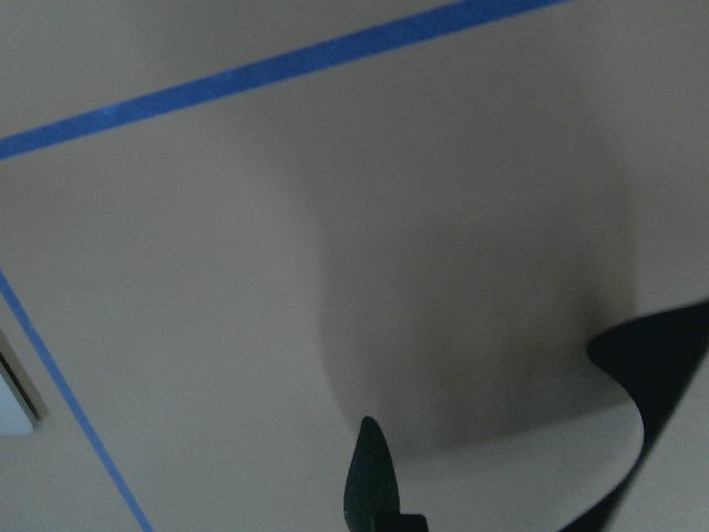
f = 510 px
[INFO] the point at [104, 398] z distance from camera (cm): 29.1
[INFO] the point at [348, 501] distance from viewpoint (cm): 18.1
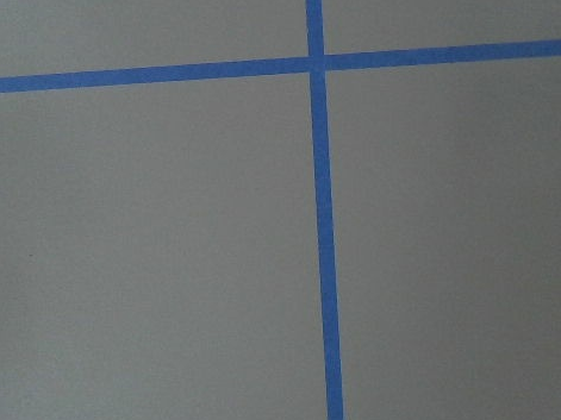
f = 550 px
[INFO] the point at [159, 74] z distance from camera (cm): 35.1
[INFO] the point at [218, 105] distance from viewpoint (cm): 35.1
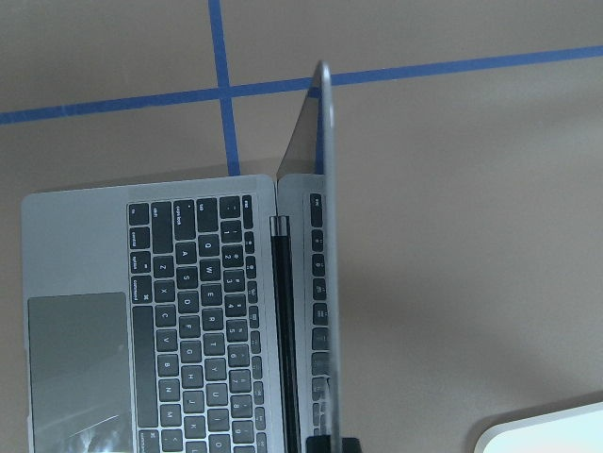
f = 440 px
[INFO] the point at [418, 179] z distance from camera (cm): 37.6
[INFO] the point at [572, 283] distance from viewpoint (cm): 37.4
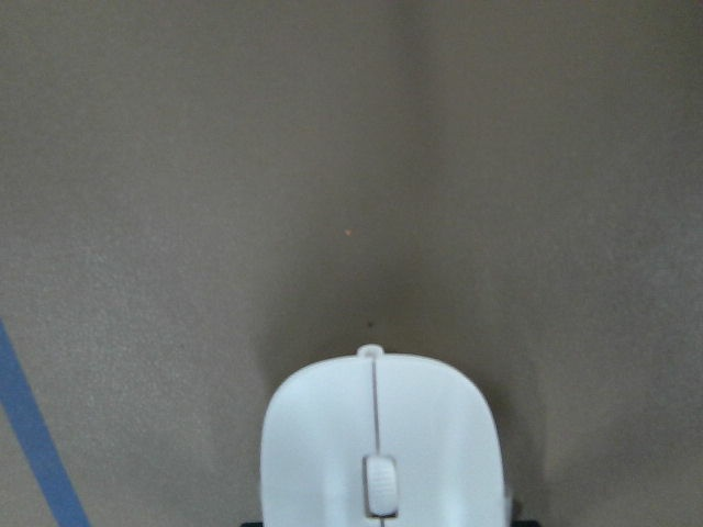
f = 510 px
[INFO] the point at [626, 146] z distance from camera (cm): 11.7
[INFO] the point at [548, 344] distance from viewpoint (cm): 13.5
